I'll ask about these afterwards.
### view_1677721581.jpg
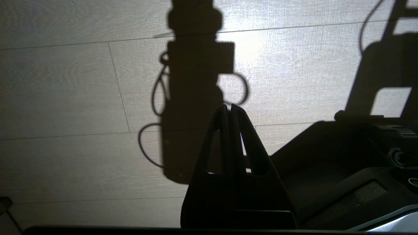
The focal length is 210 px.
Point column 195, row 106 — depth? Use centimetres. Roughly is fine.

46cm.

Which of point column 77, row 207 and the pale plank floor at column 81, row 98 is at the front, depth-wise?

The pale plank floor at column 81, row 98.

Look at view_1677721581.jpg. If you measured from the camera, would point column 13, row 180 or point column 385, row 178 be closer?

Point column 385, row 178.

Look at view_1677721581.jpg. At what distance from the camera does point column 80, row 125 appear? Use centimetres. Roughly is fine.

49cm.

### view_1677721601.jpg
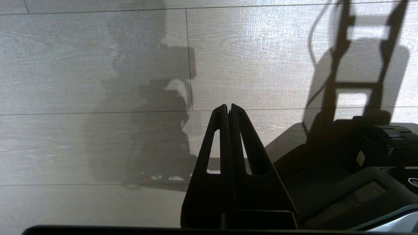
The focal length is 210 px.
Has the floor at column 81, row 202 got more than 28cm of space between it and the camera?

Yes.

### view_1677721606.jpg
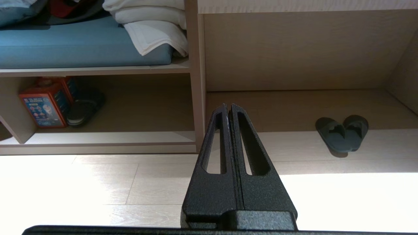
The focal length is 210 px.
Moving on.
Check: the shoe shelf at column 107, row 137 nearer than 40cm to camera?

No.

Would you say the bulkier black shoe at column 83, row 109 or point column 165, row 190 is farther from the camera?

The bulkier black shoe at column 83, row 109.

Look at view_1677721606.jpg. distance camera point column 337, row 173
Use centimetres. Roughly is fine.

88cm.

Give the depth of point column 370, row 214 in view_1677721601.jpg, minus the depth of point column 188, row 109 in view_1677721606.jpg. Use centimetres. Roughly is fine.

-86cm.

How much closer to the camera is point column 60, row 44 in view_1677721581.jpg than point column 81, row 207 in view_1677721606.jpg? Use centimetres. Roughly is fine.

38cm.

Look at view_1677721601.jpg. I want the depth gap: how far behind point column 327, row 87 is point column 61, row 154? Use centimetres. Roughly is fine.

9cm.

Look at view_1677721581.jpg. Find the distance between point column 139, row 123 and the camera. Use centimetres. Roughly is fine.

48cm.

